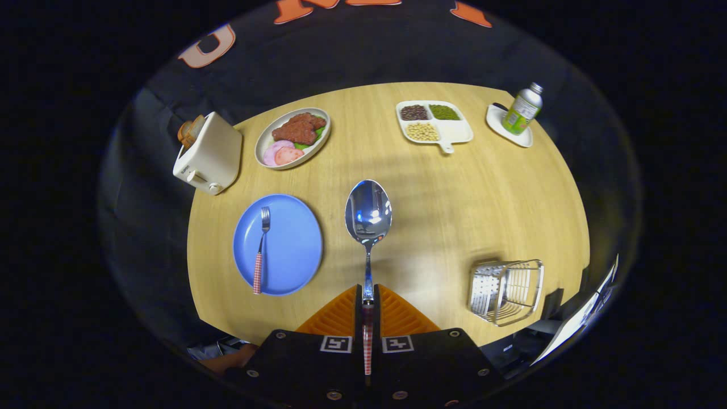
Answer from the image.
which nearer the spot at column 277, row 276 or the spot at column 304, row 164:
spot at column 277, row 276
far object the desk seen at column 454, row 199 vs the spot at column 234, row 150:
spot at column 234, row 150
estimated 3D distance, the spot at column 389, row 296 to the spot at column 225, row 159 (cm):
48
